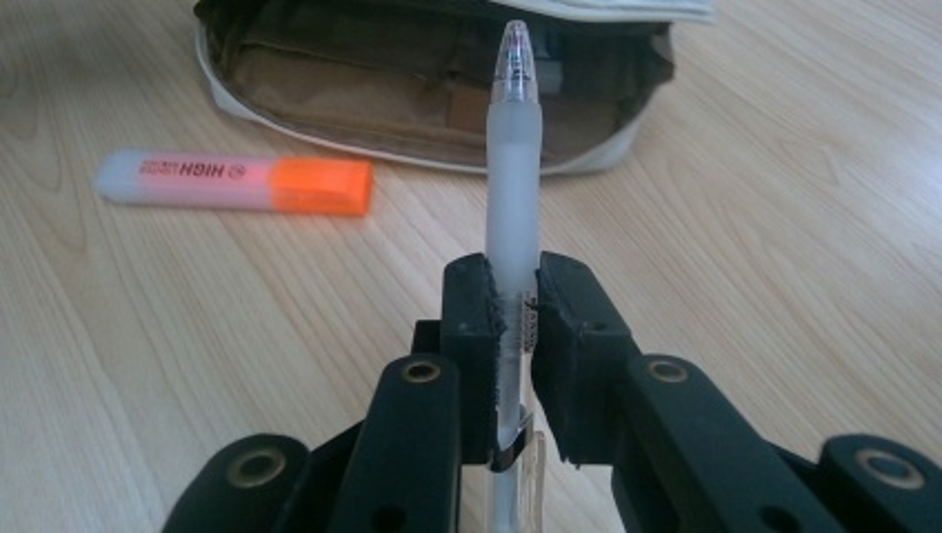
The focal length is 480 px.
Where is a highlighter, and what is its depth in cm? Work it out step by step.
Location: (154, 178)
Opposite edges: (99, 174), (369, 188)
Size in the image = √((369 - 99)² + (188 - 174)²) = 270 px
True size ≈ 11.8 cm
Depth = focal length × true size / size in the image = 480 × 11.8 / 270 = 21.0 cm
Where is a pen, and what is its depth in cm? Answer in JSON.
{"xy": [514, 116], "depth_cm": 9.1}
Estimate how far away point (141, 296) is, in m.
0.197
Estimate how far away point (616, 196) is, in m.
0.214
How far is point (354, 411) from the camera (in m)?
0.176
